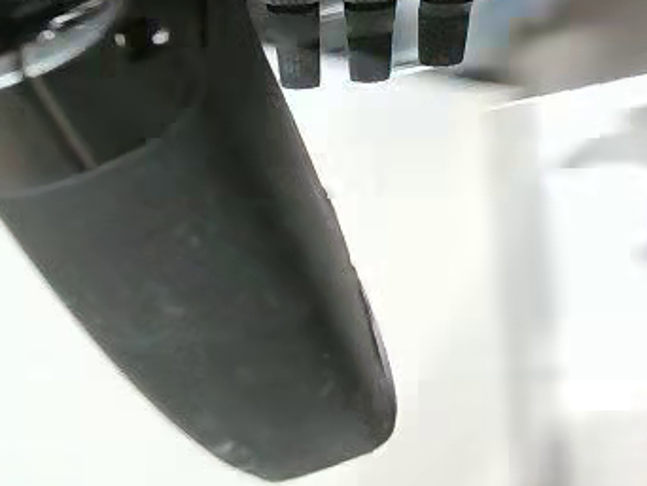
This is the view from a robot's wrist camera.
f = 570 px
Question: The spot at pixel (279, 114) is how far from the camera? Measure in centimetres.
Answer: ~6.7 centimetres

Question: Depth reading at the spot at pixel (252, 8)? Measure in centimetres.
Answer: ~13.3 centimetres

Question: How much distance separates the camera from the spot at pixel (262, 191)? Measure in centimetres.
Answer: ~6.4 centimetres

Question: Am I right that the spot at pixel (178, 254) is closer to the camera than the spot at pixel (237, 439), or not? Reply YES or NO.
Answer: YES

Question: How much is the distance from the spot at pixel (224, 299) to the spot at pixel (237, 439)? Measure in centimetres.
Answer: ~2.6 centimetres

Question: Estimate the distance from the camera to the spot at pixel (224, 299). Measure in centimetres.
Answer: ~6.7 centimetres

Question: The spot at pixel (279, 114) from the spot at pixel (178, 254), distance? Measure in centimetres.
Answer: ~2.0 centimetres

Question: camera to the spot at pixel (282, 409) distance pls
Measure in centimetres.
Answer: ~8.2 centimetres

